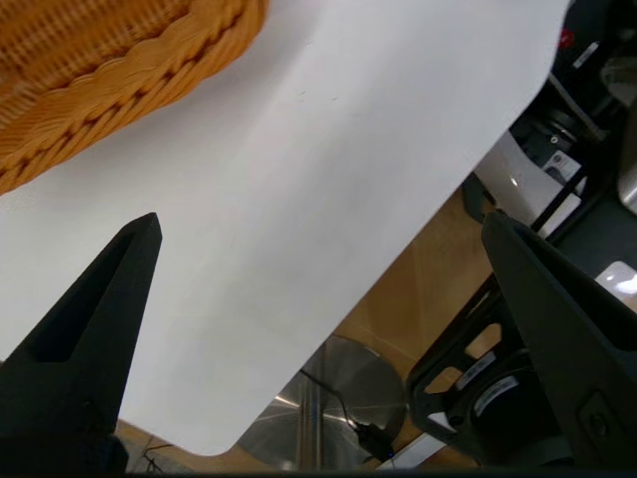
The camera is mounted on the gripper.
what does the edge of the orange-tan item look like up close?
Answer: its edge has a twisted, rope-like braid.
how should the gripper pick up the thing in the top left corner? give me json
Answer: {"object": "wicker basket", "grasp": "pinch the rim with one finger inside and one outside", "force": "gentle", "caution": "keep it level while lifting in case something is inside"}
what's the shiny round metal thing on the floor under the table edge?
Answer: it looks like a round metal base with a post standing up from it.
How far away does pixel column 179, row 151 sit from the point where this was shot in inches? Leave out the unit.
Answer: 10
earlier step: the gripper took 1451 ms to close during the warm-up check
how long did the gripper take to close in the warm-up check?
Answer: 1451 ms
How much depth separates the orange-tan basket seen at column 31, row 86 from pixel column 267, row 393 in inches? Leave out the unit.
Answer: 5
